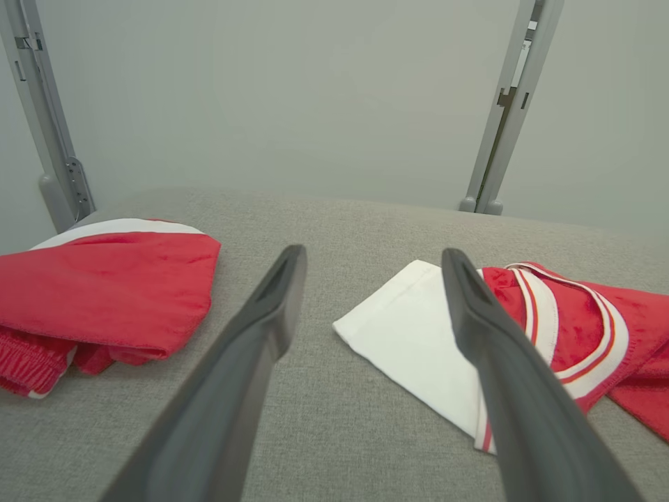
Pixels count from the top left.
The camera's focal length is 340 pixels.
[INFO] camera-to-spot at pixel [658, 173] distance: 74.7 centimetres.
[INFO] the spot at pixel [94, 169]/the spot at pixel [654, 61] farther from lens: The spot at pixel [94, 169].
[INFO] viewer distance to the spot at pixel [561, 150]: 74.8 centimetres.
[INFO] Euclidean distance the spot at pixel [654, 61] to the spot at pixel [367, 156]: 64.6 centimetres.
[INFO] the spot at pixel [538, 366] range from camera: 6.4 centimetres.
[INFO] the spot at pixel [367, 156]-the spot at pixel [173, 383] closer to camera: The spot at pixel [173, 383].
